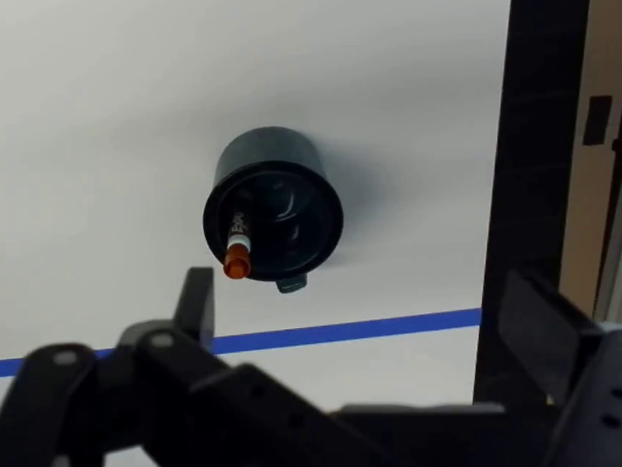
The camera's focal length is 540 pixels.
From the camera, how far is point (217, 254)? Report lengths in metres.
It's about 0.406 m away.
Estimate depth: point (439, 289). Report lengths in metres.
Around 0.556 m.
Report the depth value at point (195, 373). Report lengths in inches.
That's 4.0 in.
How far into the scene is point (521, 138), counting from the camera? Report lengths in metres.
Maybe 1.405 m.
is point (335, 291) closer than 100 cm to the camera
Yes
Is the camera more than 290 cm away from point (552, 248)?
No
